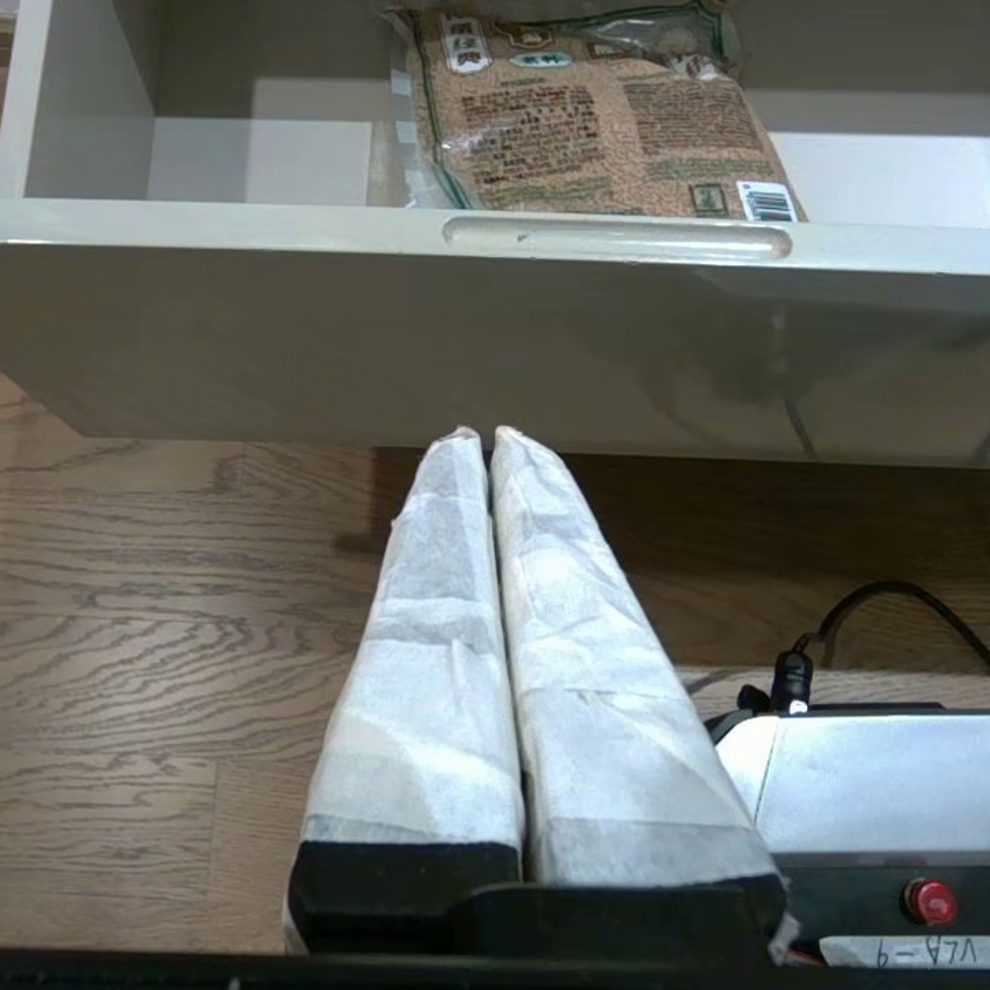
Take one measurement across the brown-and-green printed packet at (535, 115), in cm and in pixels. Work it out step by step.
True size ≈ 18.7 cm
Edges: (417, 119), (752, 110)
Apparent size = √((752 − 417)² + (119 − 110)²) = 335 px
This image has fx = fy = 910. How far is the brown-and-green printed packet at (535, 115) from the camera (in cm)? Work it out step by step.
Distance from the camera = focal length × true size ÷ apparent size = 910 × 18.7 ÷ 335 = 50.8 cm
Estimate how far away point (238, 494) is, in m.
0.94
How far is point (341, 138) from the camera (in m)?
0.58
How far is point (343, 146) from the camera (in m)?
0.57
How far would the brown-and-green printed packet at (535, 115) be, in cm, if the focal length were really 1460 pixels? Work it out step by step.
Distance from the camera = focal length × true size ÷ apparent size = 1460 × 18.7 ÷ 335 = 81.5 cm
